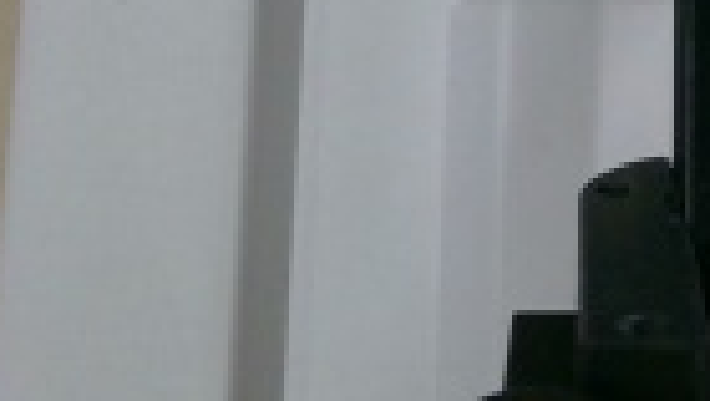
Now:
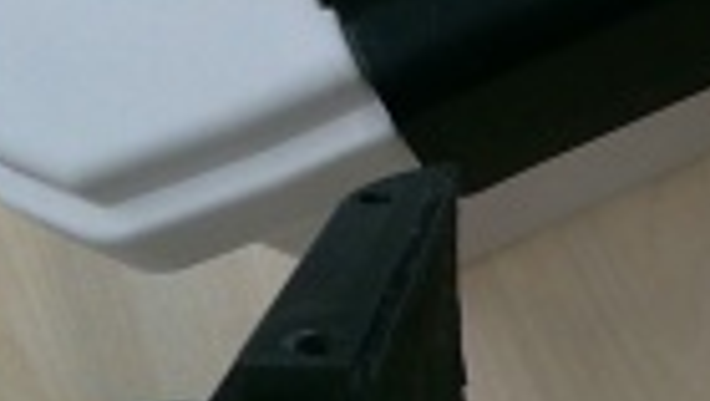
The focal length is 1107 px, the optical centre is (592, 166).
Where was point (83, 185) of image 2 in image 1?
out of view
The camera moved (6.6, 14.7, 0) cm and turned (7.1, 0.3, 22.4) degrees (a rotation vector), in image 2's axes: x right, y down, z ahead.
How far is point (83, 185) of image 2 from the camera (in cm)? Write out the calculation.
In image 1: out of view, so can't triangulate
Depth by eye: about 14.0 cm
